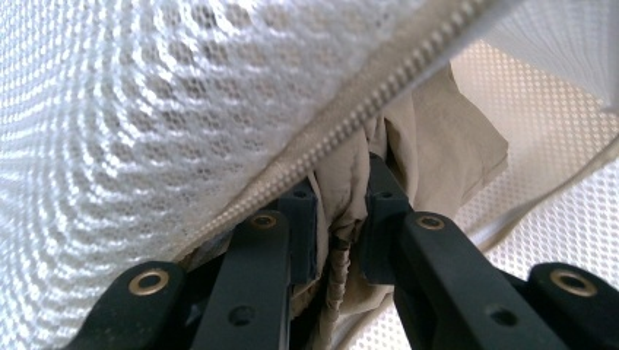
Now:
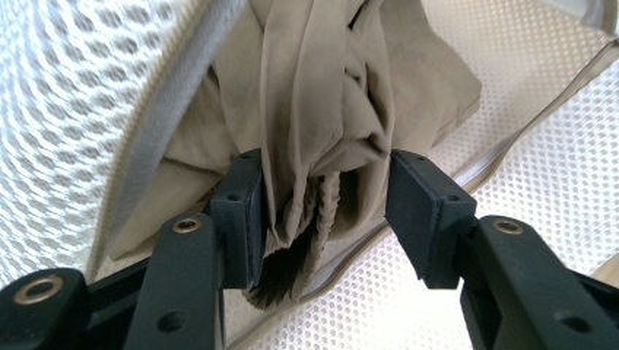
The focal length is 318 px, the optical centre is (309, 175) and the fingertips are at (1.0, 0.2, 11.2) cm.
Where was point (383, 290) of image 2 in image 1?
out of view
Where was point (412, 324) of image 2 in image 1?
out of view
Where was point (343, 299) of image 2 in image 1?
out of view
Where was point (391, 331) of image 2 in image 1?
out of view
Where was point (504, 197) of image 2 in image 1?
[512, 265]
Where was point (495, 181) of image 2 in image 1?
[504, 248]
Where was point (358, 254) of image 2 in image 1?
[364, 323]
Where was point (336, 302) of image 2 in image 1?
out of view
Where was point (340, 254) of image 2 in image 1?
[350, 324]
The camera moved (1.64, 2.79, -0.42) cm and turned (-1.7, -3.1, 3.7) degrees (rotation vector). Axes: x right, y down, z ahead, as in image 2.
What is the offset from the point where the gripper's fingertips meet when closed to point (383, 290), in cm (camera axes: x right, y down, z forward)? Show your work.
Match in image 1: out of view, so can't triangulate
Depth ≈ 16.3 cm
Right of the camera = (x − centre x) × depth / focal length = (383 − 309) × 16.3 / 318 = 3.8 cm
Down from the camera = (y − centre y) × depth / focal length = (290 − 175) × 16.3 / 318 = 5.9 cm
Offset = (right, down, depth) − fingertips = (3.8, 5.9, 16.3) − (1.0, 0.2, 11.2) = (2.8, 5.7, 5.1) cm
Between the fingers? no
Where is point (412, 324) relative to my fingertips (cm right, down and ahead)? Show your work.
Match in image 1: out of view, so can't triangulate
Depth ≈ 15.9 cm
Right of the camera = (x − centre x) × depth / focal length = (412 − 309) × 15.9 / 318 = 5.2 cm
Down from the camera = (y − centre y) × depth / focal length = (324 − 175) × 15.9 / 318 = 7.4 cm
Offset = (right, down, depth) − fingertips = (5.2, 7.4, 15.9) − (1.0, 0.2, 11.2) = (4.2, 7.2, 4.7) cm
Between the fingers? no
